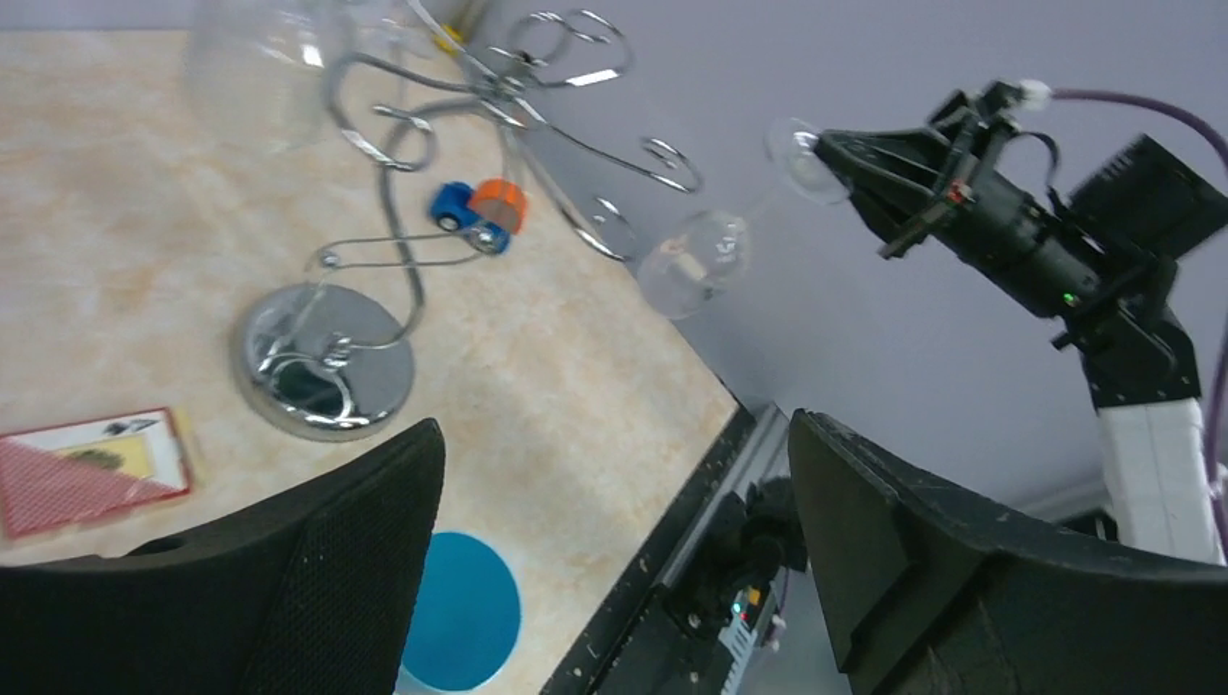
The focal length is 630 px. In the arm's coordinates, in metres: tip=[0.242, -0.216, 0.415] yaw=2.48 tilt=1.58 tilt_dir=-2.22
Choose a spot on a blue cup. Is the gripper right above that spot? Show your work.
Blue cup: pixel (467, 611)
Where the gripper would land: below the picture
Gap right in the picture ≈ 0.068 m
Gap up in the picture ≈ 0.039 m
Picture right, in the arm's axes = (cos(yaw), sin(yaw)) = (cos(2.48), sin(2.48)) = (-0.789, 0.614)
Picture up, in the arm's axes = (-sin(yaw), cos(yaw)) = (-0.614, -0.789)
Move = gap right × picture right + gap up × picture up = 0.068 × (-0.789, 0.614) + 0.039 × (-0.614, -0.789) = (-0.078, 0.011) m
Target = tip + move = (0.242, -0.216) + (-0.078, 0.011) = (0.164, -0.205) m
Distance to move = √((-0.078)² + 0.011²) = 0.079 m
Lined up (within 0.02 m)? 0.079 ≥ 0.02, so no
